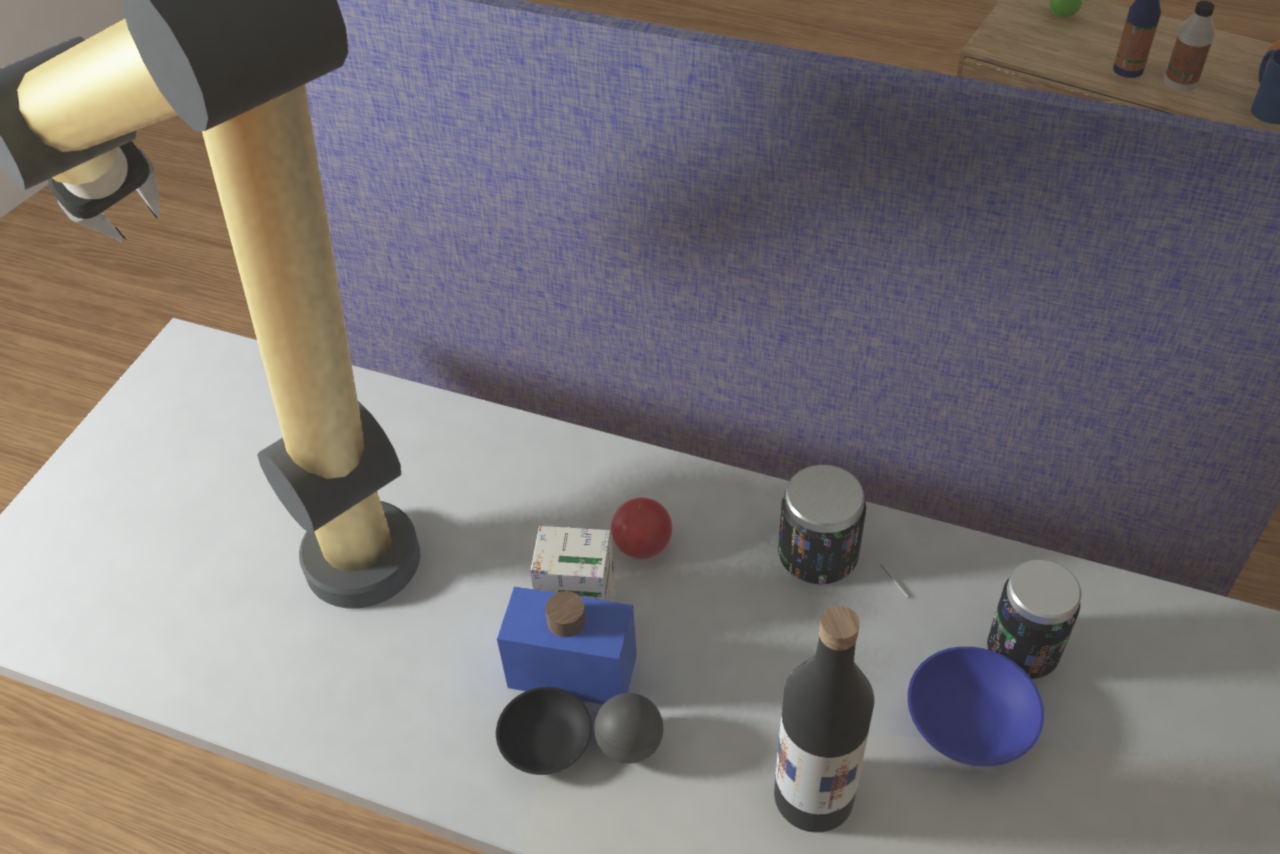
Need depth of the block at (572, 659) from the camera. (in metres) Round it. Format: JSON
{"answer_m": 1.2}
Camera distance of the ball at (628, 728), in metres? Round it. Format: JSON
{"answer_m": 1.2}
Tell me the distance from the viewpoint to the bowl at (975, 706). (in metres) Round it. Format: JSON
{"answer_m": 1.3}
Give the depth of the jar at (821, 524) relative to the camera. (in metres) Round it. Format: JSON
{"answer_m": 1.3}
